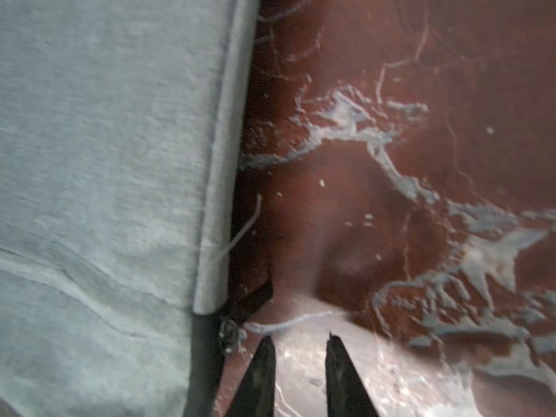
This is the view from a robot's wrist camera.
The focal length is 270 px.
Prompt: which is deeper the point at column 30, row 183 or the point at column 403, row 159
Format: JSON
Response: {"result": "point at column 30, row 183"}

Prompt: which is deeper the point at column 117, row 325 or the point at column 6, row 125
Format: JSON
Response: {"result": "point at column 6, row 125"}

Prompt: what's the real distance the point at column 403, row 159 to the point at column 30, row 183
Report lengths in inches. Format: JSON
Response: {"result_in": 6.1}

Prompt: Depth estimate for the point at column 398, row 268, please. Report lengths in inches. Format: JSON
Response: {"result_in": 3.8}

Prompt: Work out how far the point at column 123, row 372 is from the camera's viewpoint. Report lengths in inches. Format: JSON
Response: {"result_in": 4.2}

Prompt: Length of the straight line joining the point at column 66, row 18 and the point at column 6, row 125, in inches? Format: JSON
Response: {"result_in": 2.1}

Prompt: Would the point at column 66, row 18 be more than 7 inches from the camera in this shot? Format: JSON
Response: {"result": false}

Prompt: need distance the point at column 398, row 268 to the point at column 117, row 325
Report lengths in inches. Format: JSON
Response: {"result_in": 4.2}

